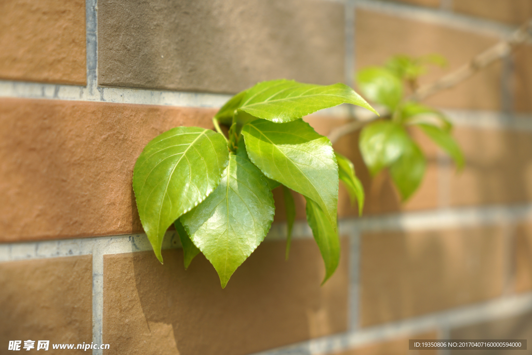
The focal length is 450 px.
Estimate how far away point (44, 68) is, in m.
0.25
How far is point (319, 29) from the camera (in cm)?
33.3
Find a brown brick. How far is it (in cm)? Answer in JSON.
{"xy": [427, 271], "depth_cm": 38.9}
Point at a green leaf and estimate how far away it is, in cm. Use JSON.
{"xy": [295, 99], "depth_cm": 23.4}
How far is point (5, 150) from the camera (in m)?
0.24
